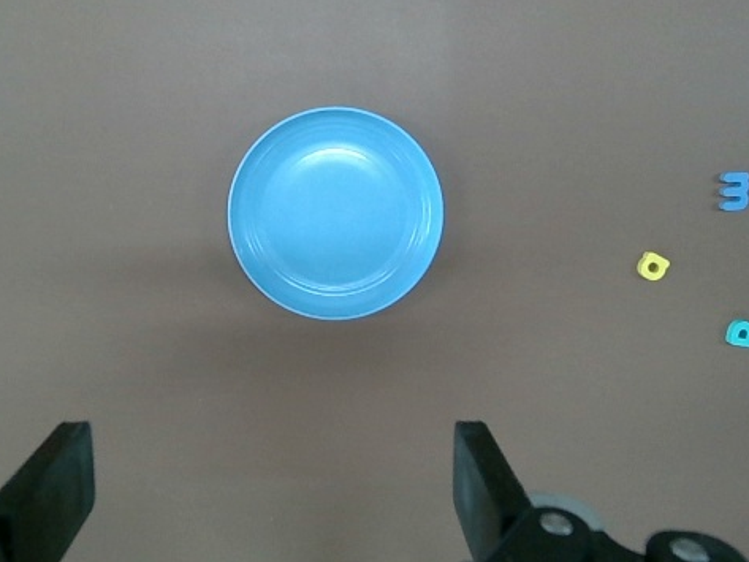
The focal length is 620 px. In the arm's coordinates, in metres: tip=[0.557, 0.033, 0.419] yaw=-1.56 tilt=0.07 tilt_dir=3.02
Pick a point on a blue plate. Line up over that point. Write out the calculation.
Blue plate: pixel (334, 200)
Where the gripper would land: (306, 201)
Gap right in the image ≈ 0.026 m
Gap up in the image ≈ 0.001 m
Image right, in the arm's axes = (cos(yaw), sin(yaw)) = (cos(-1.56), sin(-1.56)) = (0.011, -1.000)
Image up, in the arm's axes = (-sin(yaw), cos(yaw)) = (1.000, 0.011)
Move = gap right × image right + gap up × image up = 0.026 × (0.011, -1.000) + 0.001 × (1.000, 0.011) = (0.001, -0.026) m
Goal = tip + move = (0.557, 0.033) + (0.001, -0.026) = (0.558, 0.007) m
Length of the move = √(0.001² + (-0.026)²) = 0.026 m
Lined up to begin with (within 0.02 m)? 0.026 ≥ 0.02, so no
